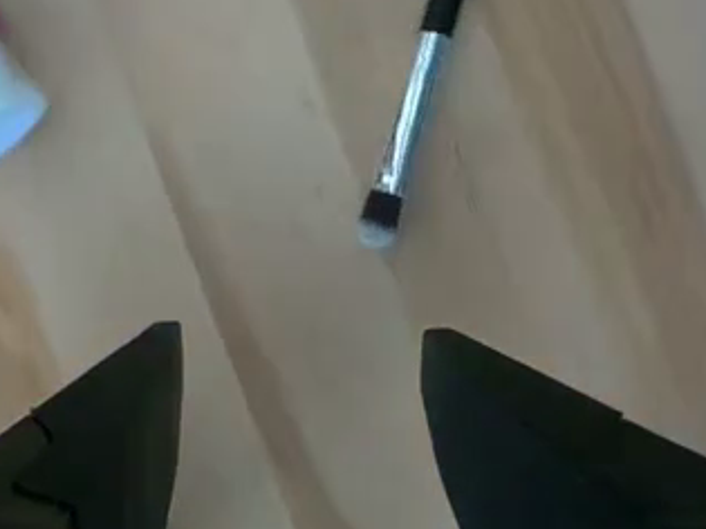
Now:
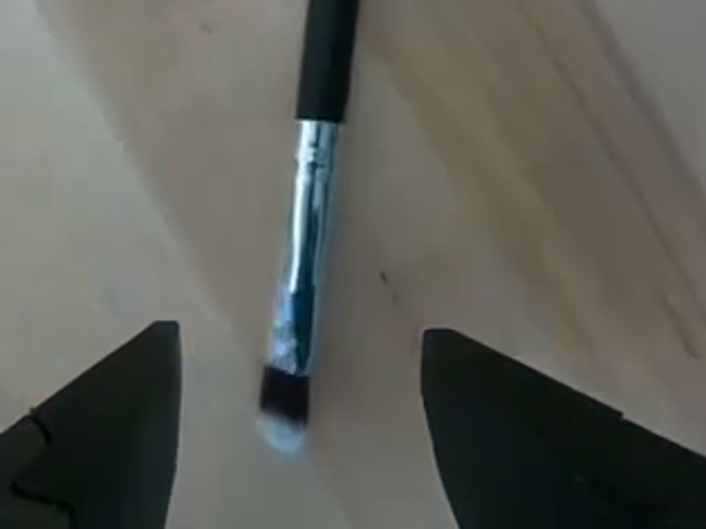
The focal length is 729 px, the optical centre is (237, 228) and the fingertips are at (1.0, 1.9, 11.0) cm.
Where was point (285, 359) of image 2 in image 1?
[387, 186]
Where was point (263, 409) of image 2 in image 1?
[362, 221]
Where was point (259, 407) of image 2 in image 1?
[359, 220]
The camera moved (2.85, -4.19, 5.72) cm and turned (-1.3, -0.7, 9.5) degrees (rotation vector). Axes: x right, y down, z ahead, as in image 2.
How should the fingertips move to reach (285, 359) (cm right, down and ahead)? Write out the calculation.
Same point in image 1: (387, 186)
Lens distortion: small
Without the rotation = (387, 186) rotated by (1.3, 0.7, -9.5) degrees = (386, 144)
Disparity in y = 144 − 359 = -215 px
Pixels from centre = 144 − 228 = -84 px
Depth = (focal length × move down − pixels from centre × move ahead) ÷ disparity = (729 × (-4.19) − (-84) × 5.72) ÷ (-215) = (-3054.51 − (-480.48)) ÷ (-215) = -2574.03 ÷ (-215) = 12.0 cm
Right of the camera = (x − centre x) × depth ÷ focal length = (285 − 237) × 12.0 ÷ 729 = 0.8 cm
Down from the camera = (y − centre y) × depth ÷ focal length = (359 − 228) × 12.0 ÷ 729 = 2.2 cm
Offset = (right, down, depth) − fingertips = (0.8, 2.2, 12.0) − (1.0, 1.9, 11.0) = (-0.2, 0.3, 1.0) cm
Would the fingertips close on that exact spot? maybe
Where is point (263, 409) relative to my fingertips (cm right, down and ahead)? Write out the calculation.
Same point in image 1: (362, 221)
Lens distortion: small
Without the rotation = (362, 221) rotated by (1.3, 0.7, -9.5) degrees = (367, 183)
Disparity in y = 183 − 409 = -226 px
Pixels from centre = 183 − 228 = -45 px
Depth = (focal length × move down − pixels from centre × move ahead) ÷ disparity = (729 × (-4.19) − (-45) × 5.72) ÷ (-226) = (-3054.51 − (-257.4)) ÷ (-226) = -2797.11 ÷ (-226) = 12.4 cm
Right of the camera = (x − centre x) × depth ÷ focal length = (263 − 237) × 12.4 ÷ 729 = 0.4 cm
Down from the camera = (y − centre y) × depth ÷ focal length = (409 − 228) × 12.4 ÷ 729 = 3.1 cm
Offset = (right, down, depth) − fingertips = (0.4, 3.1, 12.4) − (1.0, 1.9, 11.0) = (-0.6, 1.2, 1.4) cm
Would the fingertips close on that exact spot? maybe
